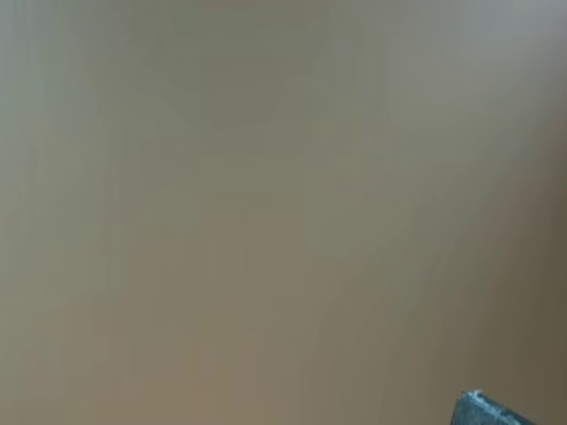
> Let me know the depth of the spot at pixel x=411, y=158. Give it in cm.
About 63.3 centimeters.
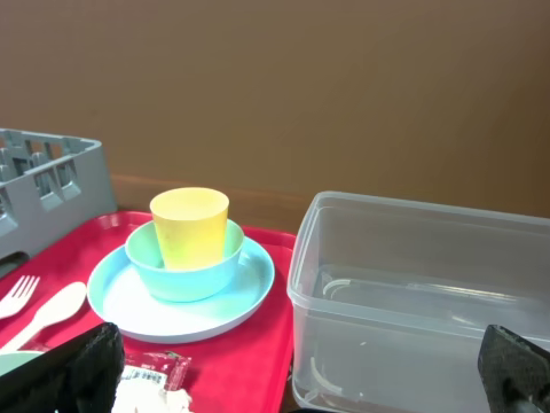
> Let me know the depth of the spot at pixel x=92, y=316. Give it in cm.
About 35.9 centimeters.
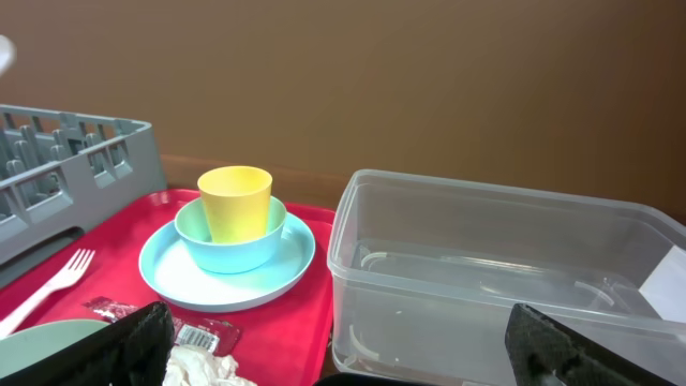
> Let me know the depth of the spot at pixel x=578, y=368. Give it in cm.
About 6.8 centimeters.
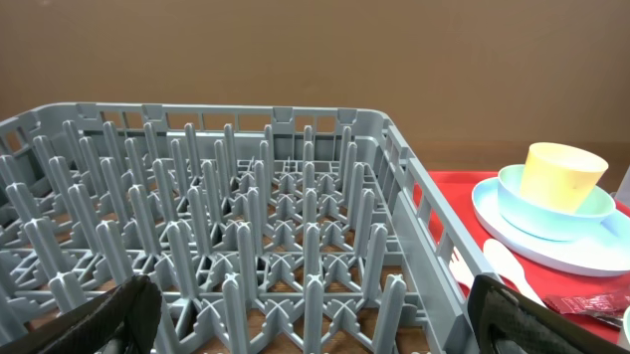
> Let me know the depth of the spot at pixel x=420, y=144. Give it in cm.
About 61.7 centimeters.
